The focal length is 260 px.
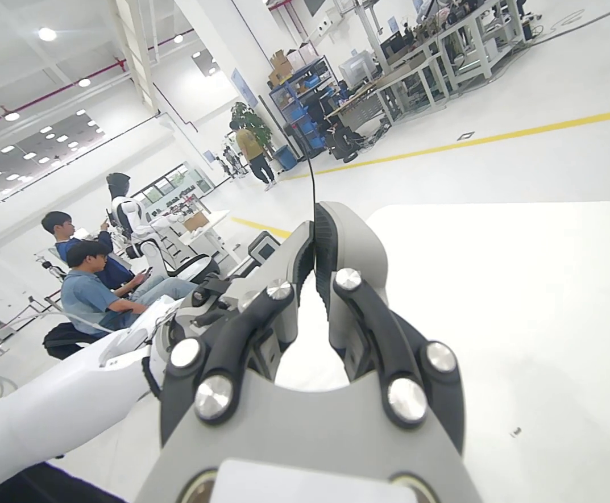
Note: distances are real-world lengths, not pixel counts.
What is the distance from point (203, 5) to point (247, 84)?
135.0cm

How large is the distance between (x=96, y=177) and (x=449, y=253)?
284.96 inches

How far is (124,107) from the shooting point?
18.777 feet

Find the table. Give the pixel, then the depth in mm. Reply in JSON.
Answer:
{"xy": [496, 279], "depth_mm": 397}

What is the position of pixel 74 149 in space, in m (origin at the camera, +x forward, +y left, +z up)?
(5.398, 4.977, 2.245)

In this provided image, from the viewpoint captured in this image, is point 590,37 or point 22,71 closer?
point 590,37

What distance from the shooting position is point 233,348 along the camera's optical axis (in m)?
0.069

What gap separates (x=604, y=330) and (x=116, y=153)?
7.497 meters

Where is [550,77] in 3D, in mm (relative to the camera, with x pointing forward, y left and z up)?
(2121, -2329, 1656)

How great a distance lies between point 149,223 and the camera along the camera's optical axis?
2.628 m

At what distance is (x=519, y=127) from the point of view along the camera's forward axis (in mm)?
1858

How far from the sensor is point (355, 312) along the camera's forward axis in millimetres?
78

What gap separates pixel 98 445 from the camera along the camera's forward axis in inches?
77.06

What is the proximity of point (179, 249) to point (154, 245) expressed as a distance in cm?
63.1

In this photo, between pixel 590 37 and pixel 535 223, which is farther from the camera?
pixel 590 37

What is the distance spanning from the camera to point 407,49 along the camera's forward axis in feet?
10.759

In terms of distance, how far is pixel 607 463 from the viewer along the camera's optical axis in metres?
0.228

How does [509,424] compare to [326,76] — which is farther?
[326,76]

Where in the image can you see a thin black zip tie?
(311,166)
